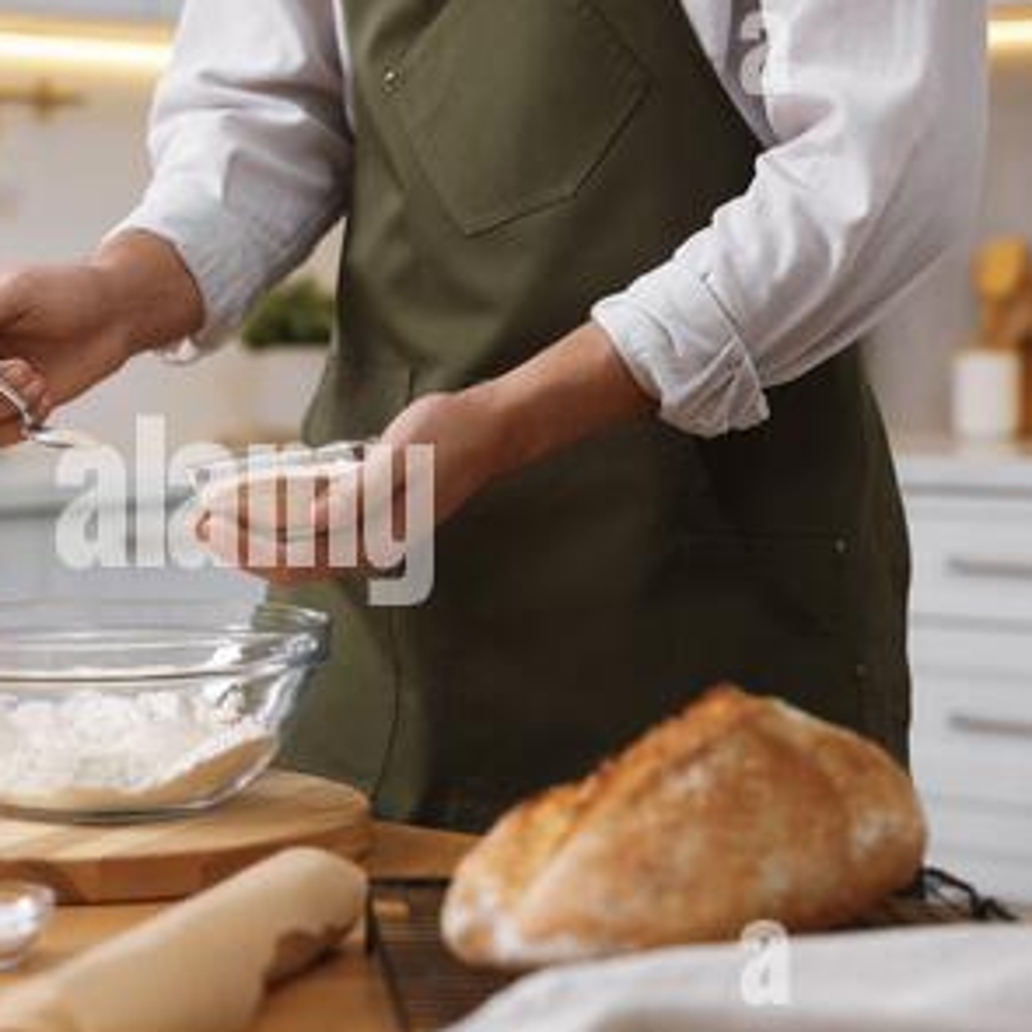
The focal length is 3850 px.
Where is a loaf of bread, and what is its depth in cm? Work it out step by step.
Location: (690, 841)
Opposite edges: (442, 911), (911, 785)
Apparent span = sqrt((911 - 442)**2 + (911 - 785)**2) = 486 px
Real span ~ 24.1 cm
Depth = focal length * real span / apparent span = 3850 * 24.1 / 486 = 190.9 cm
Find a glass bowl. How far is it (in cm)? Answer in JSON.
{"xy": [99, 701], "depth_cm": 224.1}
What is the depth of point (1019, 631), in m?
4.521
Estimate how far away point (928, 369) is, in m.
5.397
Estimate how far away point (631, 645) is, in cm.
268.6
